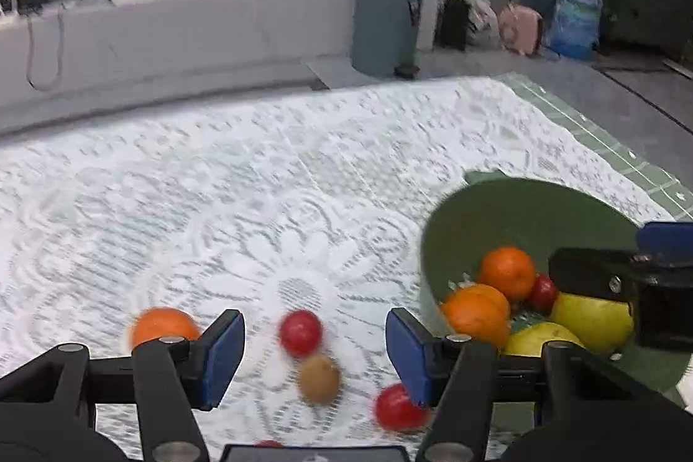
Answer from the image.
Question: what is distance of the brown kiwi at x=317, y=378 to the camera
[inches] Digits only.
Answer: 10

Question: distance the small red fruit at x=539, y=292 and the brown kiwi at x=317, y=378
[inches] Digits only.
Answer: 7

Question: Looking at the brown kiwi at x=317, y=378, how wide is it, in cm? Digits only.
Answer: 3

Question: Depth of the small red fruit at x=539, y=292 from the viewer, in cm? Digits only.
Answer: 32

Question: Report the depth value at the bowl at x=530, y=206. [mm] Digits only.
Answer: 331

